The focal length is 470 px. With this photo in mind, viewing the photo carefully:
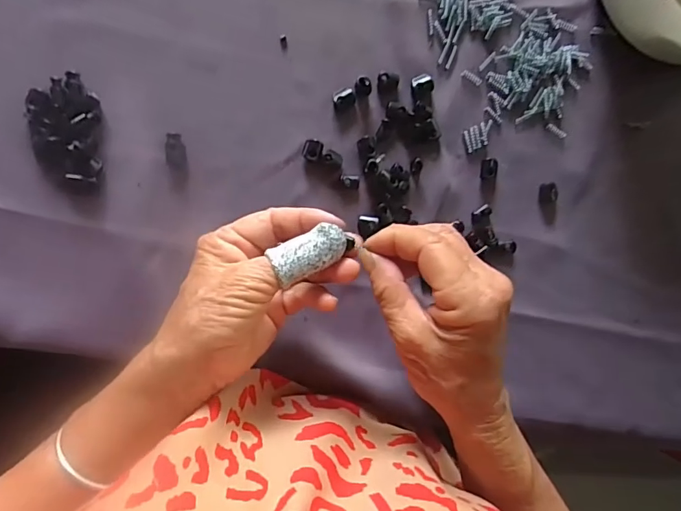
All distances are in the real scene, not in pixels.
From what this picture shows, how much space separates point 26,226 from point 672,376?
507 millimetres

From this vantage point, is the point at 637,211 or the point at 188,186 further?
the point at 637,211

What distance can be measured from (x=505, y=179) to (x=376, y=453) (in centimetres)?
21.5

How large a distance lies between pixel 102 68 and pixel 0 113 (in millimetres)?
71

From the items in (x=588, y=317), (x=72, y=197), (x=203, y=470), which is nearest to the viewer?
(x=203, y=470)

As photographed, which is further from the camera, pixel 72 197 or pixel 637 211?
pixel 637 211

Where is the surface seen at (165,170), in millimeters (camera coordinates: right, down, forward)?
(-119, -58, 319)

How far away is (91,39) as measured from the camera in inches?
12.06

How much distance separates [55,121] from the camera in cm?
30.4

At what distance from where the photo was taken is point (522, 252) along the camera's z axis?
36.1 cm

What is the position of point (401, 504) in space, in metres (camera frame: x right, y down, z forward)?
(0.029, 0.121, 0.224)

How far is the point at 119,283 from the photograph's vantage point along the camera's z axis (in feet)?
1.043

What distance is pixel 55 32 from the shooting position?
304mm

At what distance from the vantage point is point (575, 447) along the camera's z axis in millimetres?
1010

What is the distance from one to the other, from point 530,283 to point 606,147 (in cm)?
11.6

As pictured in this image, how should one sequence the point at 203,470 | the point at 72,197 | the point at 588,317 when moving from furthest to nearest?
the point at 588,317 > the point at 72,197 > the point at 203,470

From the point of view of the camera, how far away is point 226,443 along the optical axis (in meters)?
0.253

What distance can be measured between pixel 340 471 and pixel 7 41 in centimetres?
33.7

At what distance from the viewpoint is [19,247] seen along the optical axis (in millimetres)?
310

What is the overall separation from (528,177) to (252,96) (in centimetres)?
20.7

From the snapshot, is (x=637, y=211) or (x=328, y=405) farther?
(x=637, y=211)

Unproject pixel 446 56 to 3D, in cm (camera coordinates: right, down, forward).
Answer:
(7.5, -14.0, 33.8)

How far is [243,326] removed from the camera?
0.249 metres
